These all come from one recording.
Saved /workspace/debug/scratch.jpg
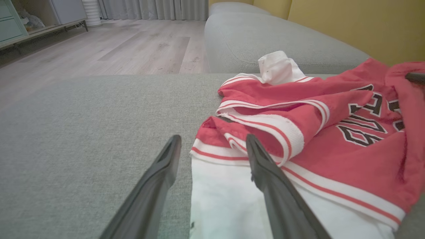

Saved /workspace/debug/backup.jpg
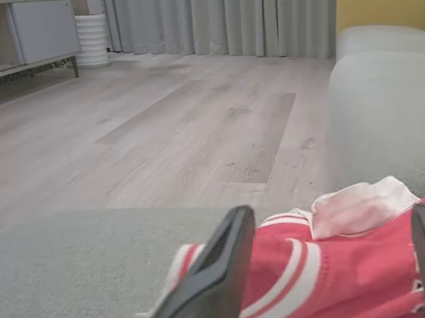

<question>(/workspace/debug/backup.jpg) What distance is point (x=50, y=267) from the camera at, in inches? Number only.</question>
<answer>13.8</answer>
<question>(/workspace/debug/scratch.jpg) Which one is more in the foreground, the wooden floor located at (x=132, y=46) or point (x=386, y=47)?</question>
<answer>point (x=386, y=47)</answer>
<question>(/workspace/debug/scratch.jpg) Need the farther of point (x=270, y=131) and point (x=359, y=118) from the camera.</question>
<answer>point (x=359, y=118)</answer>
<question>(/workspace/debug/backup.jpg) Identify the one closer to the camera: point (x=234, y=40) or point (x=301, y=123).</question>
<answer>point (x=301, y=123)</answer>
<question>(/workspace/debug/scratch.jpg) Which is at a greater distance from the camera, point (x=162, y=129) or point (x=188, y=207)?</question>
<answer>point (x=162, y=129)</answer>
